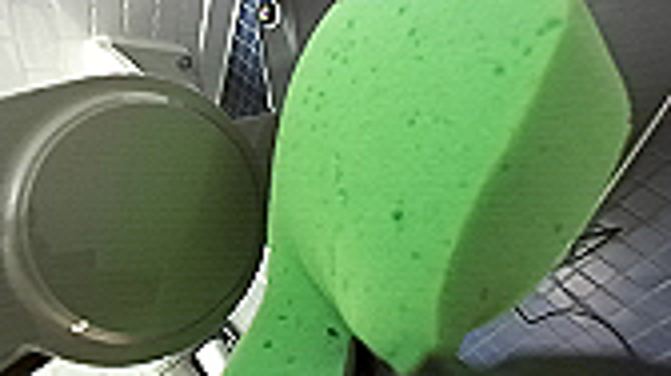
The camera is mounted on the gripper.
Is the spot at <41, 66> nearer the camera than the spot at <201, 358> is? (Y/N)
Y
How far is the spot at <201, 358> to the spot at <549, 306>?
994 mm
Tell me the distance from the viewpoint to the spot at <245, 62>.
1181 mm
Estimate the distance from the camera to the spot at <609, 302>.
713 mm
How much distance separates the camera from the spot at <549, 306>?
786 mm
